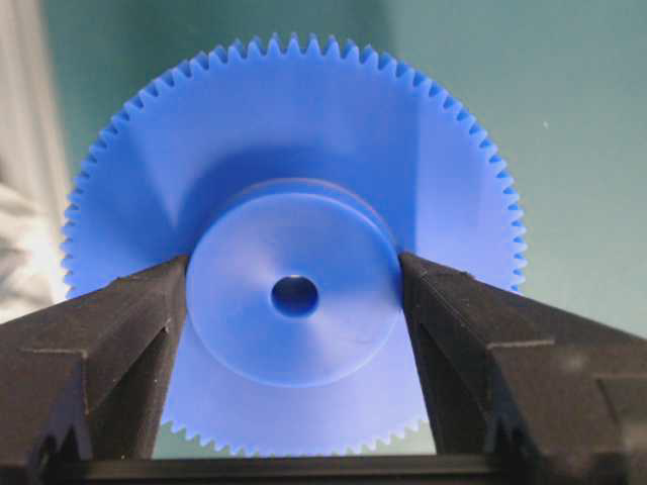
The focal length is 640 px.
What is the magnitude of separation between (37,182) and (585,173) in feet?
0.67

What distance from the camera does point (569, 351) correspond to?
0.309ft

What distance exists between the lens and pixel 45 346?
102 mm

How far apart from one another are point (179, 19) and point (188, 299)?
11.8cm

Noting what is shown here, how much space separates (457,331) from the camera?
4.55 inches

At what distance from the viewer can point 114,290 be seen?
0.13 m

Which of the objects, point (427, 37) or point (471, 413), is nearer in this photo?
point (471, 413)

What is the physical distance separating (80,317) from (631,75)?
21.5cm

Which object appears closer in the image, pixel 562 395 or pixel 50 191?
pixel 562 395

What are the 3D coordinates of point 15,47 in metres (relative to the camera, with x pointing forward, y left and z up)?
(0.210, 0.097, 0.063)

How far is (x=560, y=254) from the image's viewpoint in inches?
10.35

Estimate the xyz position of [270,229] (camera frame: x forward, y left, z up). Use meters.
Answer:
(0.152, 0.010, 0.002)

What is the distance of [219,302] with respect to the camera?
157 mm

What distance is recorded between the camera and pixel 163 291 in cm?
14.1

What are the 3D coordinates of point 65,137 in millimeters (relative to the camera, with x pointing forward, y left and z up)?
(237, 91, 37)

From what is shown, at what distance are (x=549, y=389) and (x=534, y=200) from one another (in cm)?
17.9

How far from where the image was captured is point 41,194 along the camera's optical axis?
224mm

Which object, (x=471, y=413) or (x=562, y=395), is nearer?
(x=562, y=395)

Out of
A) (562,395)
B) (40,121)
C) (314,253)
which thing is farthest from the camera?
(40,121)

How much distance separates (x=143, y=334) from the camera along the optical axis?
0.13 m

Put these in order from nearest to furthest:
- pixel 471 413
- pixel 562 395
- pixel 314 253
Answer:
1. pixel 562 395
2. pixel 471 413
3. pixel 314 253

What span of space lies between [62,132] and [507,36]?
0.545ft
